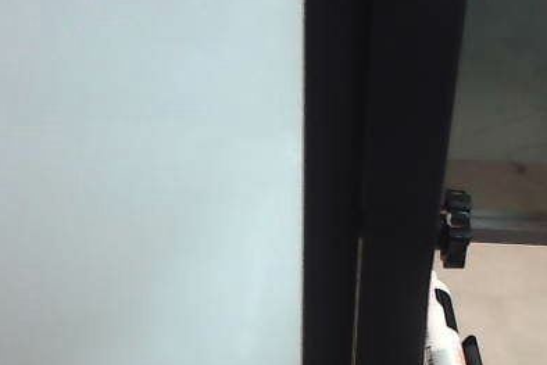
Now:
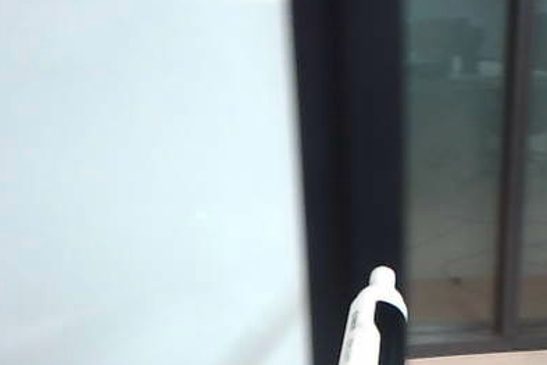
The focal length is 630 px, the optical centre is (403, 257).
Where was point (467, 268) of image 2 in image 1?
[534, 154]
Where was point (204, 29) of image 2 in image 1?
out of view
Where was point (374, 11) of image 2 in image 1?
out of view
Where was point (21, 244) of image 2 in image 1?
out of view
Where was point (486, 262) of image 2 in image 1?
out of view
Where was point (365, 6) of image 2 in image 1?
out of view
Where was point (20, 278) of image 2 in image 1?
out of view
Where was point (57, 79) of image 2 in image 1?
out of view
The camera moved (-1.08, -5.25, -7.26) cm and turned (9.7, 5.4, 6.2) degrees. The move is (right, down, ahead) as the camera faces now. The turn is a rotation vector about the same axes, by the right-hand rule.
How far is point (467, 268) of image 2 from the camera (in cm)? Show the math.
In image 1: (534, 154)
Lens distortion: small
With the camera's turn undone = (534, 154) rotated by (-9.7, -5.4, -6.2) degrees = (466, 252)
Shift in y = 252 - 268 = -16 px
Pixels from centre = 252 - 257 = -5 px
Depth = (focal length × move down - pixels from centre × move ahead) / shift = (630 × (-5.25) - (-5) × (-7.26)) / (-16) = (-3307.5 - 36.3) / (-16) = -3343.8 / (-16) = 209.0 cm
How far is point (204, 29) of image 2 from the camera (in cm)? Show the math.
In image 1: out of view, so can't triangulate
Depth by eye ≈ 19.6 cm
